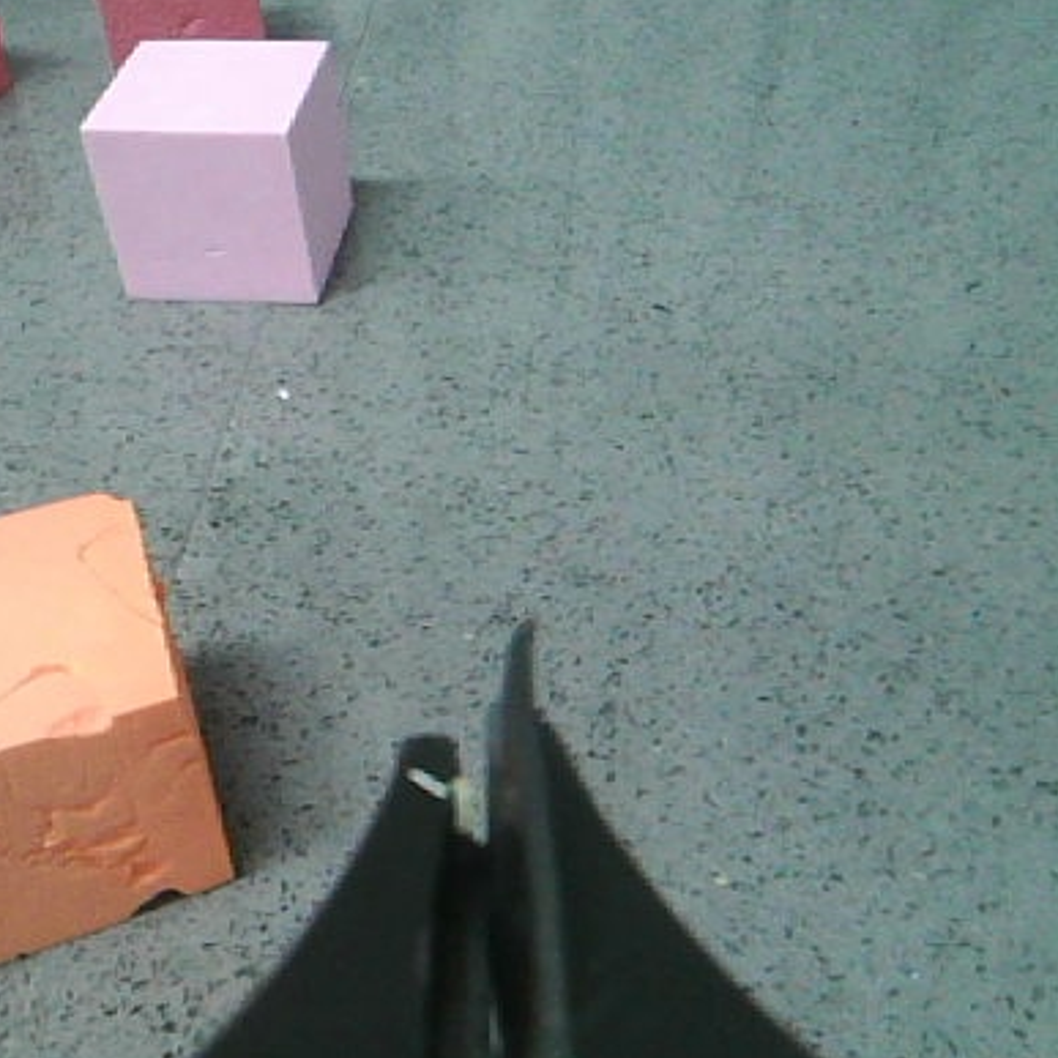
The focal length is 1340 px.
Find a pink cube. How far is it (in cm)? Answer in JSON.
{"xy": [214, 140], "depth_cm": 38.9}
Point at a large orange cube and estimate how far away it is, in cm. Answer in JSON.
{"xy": [4, 777], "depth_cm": 23.3}
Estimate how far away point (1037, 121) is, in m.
0.486
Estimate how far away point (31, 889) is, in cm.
25.3
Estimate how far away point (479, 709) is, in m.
0.302
